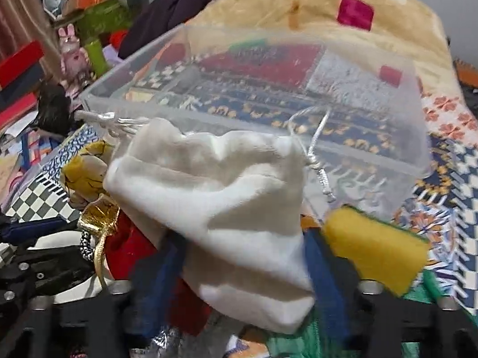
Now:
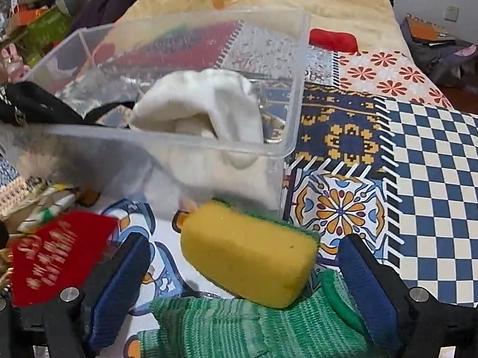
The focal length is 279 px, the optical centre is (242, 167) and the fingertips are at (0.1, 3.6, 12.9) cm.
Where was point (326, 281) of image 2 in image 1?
[428, 278]
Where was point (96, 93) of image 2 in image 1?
[190, 90]
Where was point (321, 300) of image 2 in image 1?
[424, 293]
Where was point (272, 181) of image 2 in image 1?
[394, 197]
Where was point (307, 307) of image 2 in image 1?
[414, 297]
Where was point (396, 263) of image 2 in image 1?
[462, 275]
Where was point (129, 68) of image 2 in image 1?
[219, 72]
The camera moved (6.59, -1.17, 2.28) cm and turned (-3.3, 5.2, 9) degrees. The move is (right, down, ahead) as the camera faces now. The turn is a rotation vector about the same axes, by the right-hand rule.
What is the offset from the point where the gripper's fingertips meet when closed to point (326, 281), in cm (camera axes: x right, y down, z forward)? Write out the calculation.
Match in image 1: (428, 278)
Lens distortion: too large to triangulate
Depth by eye ≈ 11.7 cm
Right of the camera ≈ 3.9 cm
Down from the camera ≈ 5.3 cm
Offset = (right, down, depth) - fingertips = (3.9, 5.3, 11.7) - (0.1, 3.6, 12.9) = (3.8, 1.7, -1.2) cm
If I closed now, would that point be between the fingertips? maybe
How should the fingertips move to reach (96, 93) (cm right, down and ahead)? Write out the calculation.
Match in image 1: (190, 90)
Lens distortion: too large to triangulate
Depth by eye ≈ 28.9 cm
Right of the camera ≈ -17.2 cm
Down from the camera ≈ -8.7 cm
Offset = (right, down, depth) - fingertips = (-17.2, -8.7, 28.9) - (0.1, 3.6, 12.9) = (-17.3, -12.3, 16.0) cm
If I closed now, would that point be between the fingertips? no
